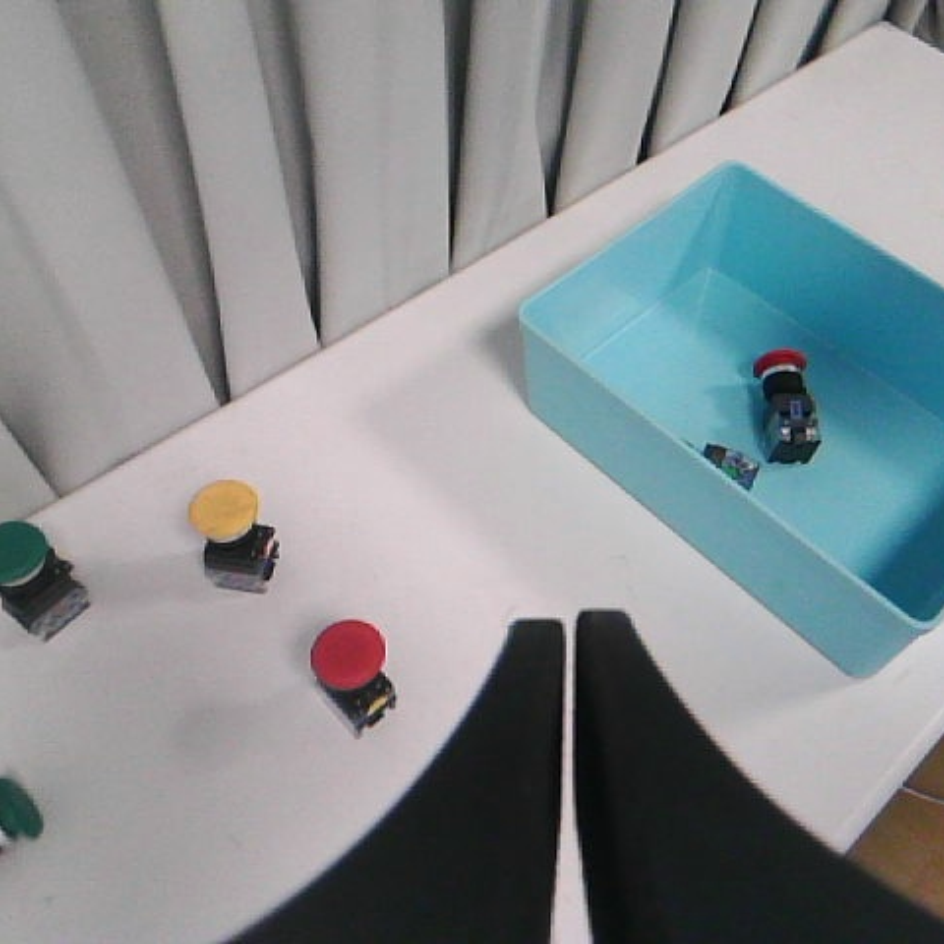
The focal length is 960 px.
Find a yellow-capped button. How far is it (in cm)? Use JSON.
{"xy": [225, 506], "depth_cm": 55.0}
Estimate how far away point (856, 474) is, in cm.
69.5
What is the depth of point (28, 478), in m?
0.604
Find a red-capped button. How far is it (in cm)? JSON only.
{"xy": [347, 653], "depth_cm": 50.8}
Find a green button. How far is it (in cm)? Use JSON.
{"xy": [10, 551], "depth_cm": 52.6}
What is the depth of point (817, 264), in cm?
73.6
